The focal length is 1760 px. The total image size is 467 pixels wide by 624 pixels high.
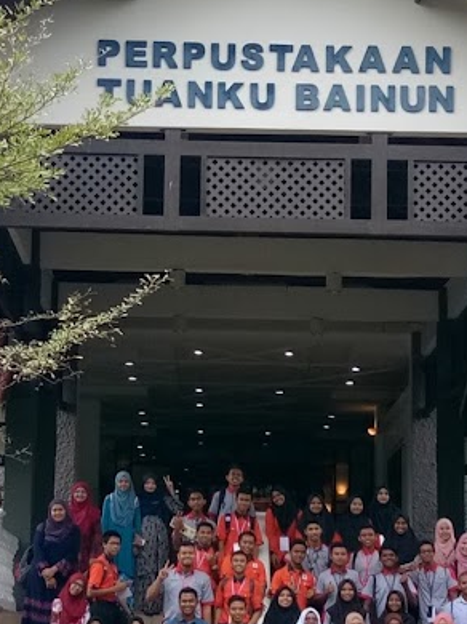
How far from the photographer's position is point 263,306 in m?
20.0

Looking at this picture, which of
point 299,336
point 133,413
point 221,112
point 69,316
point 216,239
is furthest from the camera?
point 133,413

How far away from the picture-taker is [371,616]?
1426cm

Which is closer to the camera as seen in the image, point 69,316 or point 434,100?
point 69,316

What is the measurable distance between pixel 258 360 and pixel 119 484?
7312mm

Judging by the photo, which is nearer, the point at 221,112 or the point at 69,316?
the point at 69,316

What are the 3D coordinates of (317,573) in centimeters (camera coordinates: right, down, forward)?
(71, 222, 1481)

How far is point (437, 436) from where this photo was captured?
65.9ft

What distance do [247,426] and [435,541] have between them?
43.2 feet

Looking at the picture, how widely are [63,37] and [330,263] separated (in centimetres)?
538

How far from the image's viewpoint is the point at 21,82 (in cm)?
1118

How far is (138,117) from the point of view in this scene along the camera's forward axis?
44.2ft

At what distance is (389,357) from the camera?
22656mm

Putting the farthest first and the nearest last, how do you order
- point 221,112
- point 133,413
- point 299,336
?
1. point 133,413
2. point 299,336
3. point 221,112

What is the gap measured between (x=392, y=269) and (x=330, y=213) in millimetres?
4877

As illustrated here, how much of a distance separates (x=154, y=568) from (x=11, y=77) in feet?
17.2

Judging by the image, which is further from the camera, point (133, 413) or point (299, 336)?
point (133, 413)

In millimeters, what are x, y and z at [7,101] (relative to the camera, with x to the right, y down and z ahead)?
(-1156, -1072, 9078)

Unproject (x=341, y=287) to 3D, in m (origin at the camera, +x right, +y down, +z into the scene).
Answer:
(1.20, -0.27, 19.57)

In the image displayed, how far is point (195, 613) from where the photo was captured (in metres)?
13.3

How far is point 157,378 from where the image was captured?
2382 cm

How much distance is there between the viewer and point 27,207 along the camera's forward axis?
1385 centimetres

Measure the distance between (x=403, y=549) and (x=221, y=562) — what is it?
5.42ft
